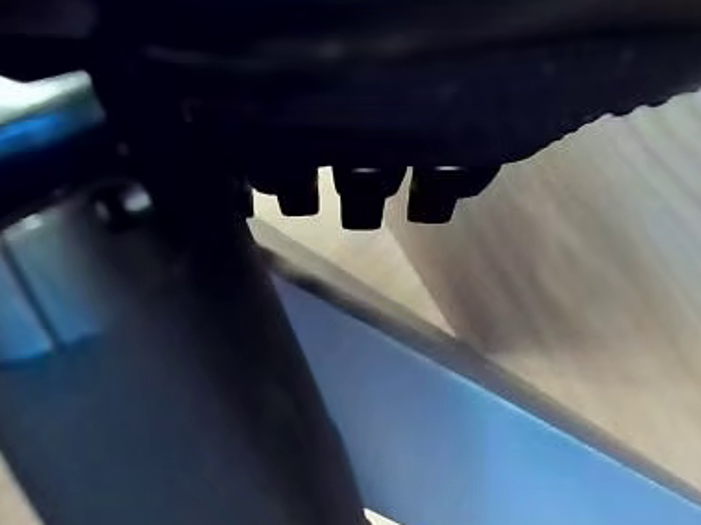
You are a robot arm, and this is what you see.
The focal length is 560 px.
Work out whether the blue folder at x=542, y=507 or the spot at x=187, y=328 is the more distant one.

blue folder at x=542, y=507

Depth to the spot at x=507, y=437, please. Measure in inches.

4.4

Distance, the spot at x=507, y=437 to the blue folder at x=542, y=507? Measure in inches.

0.7

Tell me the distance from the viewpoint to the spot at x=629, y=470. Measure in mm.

117

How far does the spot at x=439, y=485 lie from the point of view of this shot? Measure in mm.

111

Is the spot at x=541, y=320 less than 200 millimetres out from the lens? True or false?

false

